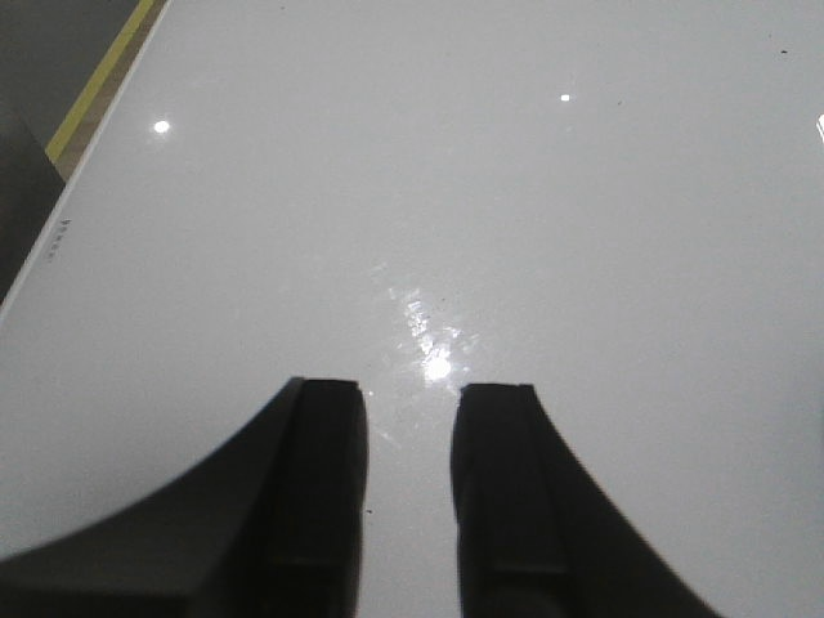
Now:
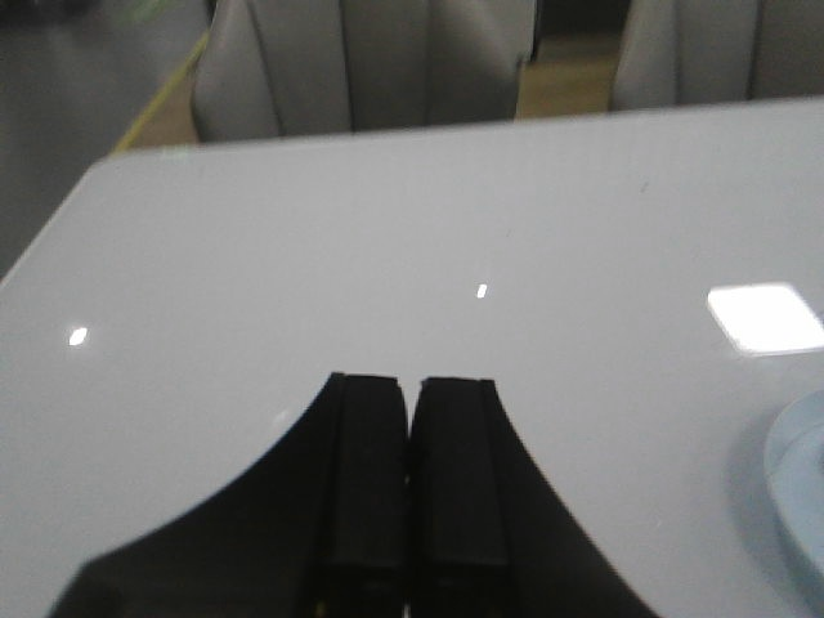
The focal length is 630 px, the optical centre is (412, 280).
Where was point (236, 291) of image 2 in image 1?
[325, 163]
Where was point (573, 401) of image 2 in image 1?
[672, 317]
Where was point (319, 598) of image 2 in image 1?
on the gripper
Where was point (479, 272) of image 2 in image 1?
[582, 154]
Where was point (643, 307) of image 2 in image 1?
[763, 210]
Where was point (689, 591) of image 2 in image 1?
[766, 528]
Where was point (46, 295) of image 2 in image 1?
[141, 155]
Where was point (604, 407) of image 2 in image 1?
[704, 327]
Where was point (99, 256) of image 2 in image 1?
[187, 111]
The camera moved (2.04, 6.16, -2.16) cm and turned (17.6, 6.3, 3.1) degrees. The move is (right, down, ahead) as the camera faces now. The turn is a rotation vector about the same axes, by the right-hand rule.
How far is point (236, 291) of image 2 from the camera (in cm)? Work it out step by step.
Same point in image 1: (325, 163)
Lens distortion: small
With the camera's turn undone = (325, 163) rotated by (-17.6, -6.3, -3.1) degrees = (253, 365)
Parallax in y = 365 - 291 = 74 px
Pixels from centre = 365 - 280 = 85 px
Depth = (focal length × move down - pixels from centre × move ahead) / parallax = (630 × 6.16 - 85 × (-2.16)) / 74 = (3880.8 - (-183.6)) / 74 = 4064.4 / 74 = 54.9 cm
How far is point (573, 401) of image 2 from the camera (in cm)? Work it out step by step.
Same point in image 1: (672, 317)
Lens distortion: small
With the camera's turn undone = (672, 317) rotated by (-17.6, -6.3, -3.1) degrees = (614, 503)
Parallax in y = 503 - 401 = 102 px
Pixels from centre = 503 - 280 = 223 px
Depth = (focal length × move down - pixels from centre × move ahead) / parallax = (630 × 6.16 - 223 × (-2.16)) / 102 = (3880.8 - (-481.68)) / 102 = 4362.48 / 102 = 42.8 cm
